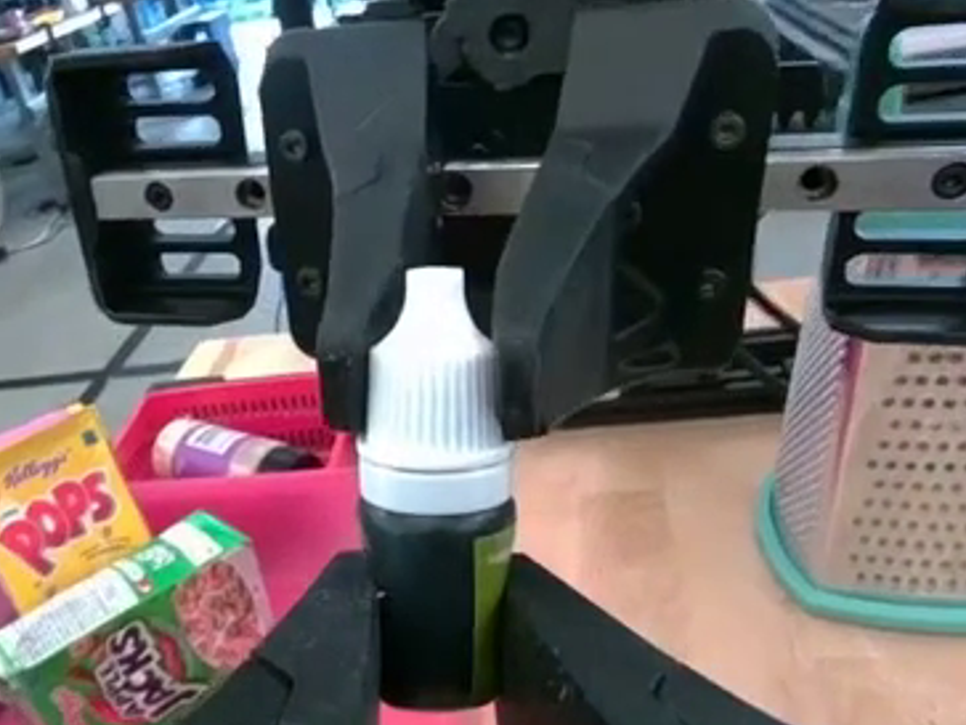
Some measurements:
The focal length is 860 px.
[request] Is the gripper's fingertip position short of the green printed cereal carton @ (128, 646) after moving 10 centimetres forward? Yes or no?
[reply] yes
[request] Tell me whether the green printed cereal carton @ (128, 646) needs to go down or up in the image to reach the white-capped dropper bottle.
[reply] up
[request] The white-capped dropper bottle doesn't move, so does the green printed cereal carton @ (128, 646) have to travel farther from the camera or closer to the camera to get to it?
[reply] closer
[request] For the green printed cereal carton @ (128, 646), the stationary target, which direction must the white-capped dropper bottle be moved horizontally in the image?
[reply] left
